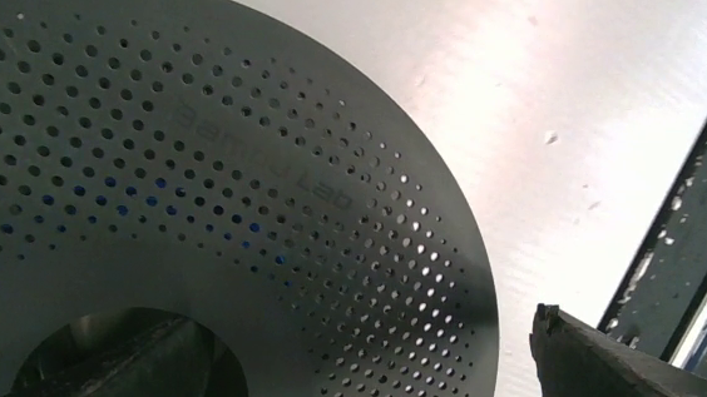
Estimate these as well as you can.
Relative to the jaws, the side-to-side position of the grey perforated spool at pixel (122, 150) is 2.1 inches to the left.
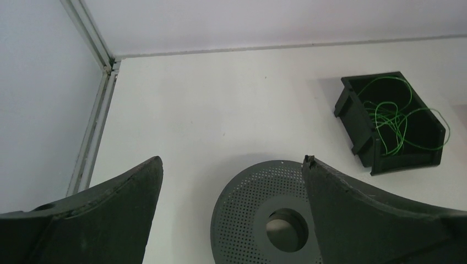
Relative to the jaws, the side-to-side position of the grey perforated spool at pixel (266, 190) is 2.0 inches to the right.
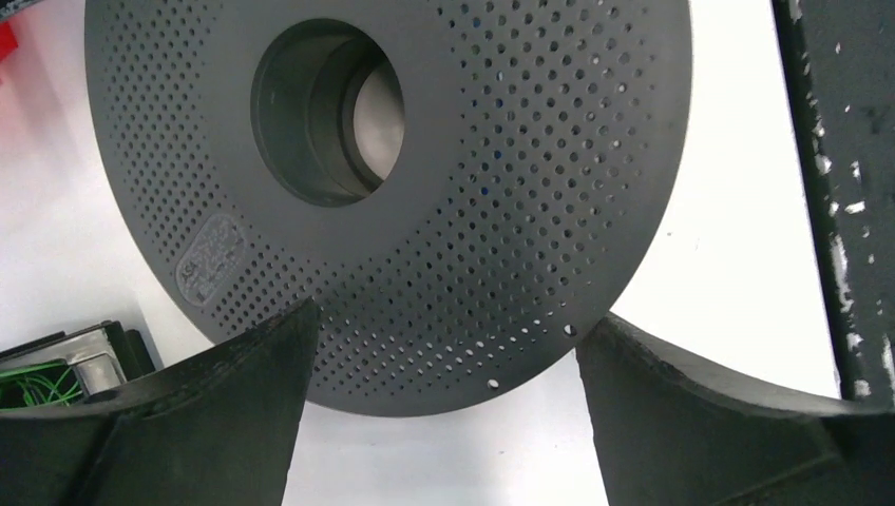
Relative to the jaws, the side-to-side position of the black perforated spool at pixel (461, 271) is 0.2 inches to the right.
